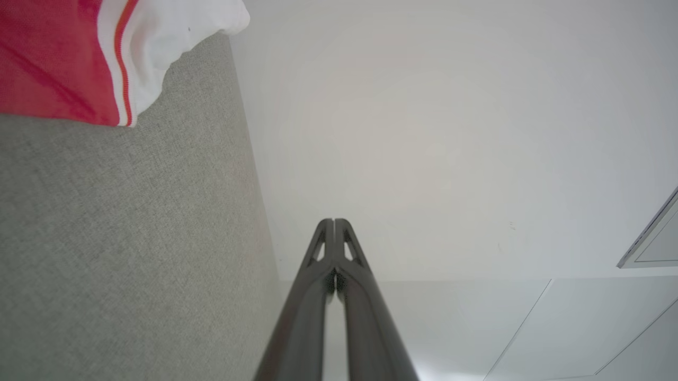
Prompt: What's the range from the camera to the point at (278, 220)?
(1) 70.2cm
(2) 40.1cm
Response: (1)

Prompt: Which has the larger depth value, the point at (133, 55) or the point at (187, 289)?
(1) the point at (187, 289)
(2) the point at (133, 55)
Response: (1)

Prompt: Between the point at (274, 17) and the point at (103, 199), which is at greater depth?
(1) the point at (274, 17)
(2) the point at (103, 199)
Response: (1)

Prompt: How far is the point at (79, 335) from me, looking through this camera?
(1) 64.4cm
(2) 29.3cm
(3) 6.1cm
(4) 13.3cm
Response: (4)

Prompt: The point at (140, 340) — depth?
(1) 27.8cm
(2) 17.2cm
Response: (2)

